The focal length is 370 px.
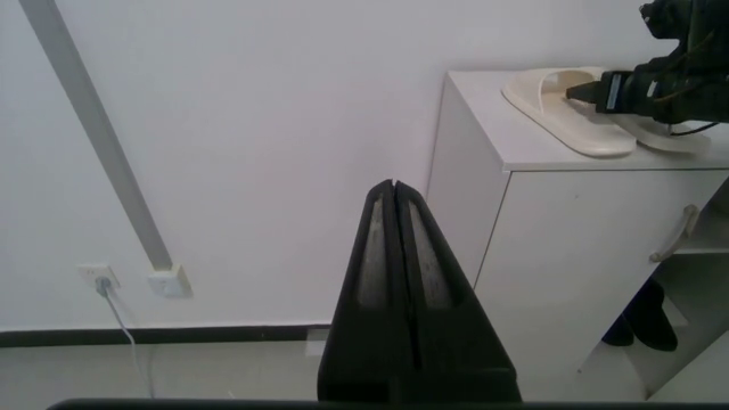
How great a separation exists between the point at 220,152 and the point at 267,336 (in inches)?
20.37

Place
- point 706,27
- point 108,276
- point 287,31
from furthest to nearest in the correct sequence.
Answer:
point 108,276, point 287,31, point 706,27

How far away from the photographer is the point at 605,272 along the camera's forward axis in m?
0.487

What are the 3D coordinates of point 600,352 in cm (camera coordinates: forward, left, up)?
(86.0, -56.0, -33.1)

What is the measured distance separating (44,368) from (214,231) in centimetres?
60.0

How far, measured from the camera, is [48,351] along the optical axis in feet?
2.976

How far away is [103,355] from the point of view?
906 millimetres

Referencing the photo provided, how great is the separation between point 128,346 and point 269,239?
1.696 feet

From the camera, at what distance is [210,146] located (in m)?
0.622

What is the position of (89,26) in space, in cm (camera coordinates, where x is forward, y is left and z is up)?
(50.7, 37.9, 25.7)

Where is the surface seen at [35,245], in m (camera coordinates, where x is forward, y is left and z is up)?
(0.723, 0.645, -0.066)

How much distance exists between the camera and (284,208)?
2.327ft

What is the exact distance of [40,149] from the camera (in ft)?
1.984

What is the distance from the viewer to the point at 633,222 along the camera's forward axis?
1.408 feet

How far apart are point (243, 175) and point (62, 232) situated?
387 mm

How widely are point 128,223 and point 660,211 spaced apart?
841 millimetres

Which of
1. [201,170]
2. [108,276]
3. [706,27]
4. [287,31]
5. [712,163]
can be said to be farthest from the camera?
[108,276]

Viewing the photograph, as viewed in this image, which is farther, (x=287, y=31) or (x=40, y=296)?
(x=40, y=296)

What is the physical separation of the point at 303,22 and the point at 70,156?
45.4cm

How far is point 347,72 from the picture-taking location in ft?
1.861

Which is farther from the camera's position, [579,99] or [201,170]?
[201,170]

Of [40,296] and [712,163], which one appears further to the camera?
[40,296]

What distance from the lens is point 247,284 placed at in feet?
2.722
